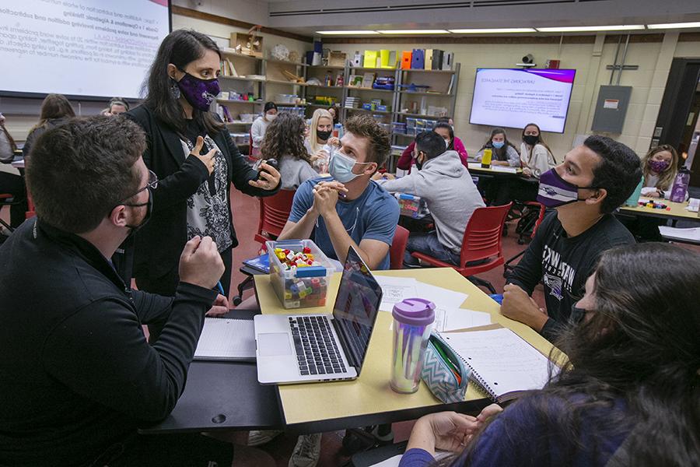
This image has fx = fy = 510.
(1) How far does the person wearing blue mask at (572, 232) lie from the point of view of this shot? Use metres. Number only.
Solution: 1.65
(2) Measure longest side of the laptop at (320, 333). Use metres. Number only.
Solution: 0.36
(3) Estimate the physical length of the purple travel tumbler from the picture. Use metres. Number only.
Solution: 0.20
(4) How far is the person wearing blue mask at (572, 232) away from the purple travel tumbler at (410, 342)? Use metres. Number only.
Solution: 0.85
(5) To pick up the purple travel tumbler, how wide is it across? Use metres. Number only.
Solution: 0.07
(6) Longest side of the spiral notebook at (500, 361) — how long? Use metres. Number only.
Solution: 0.28
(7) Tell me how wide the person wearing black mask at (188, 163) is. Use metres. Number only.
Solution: 0.42
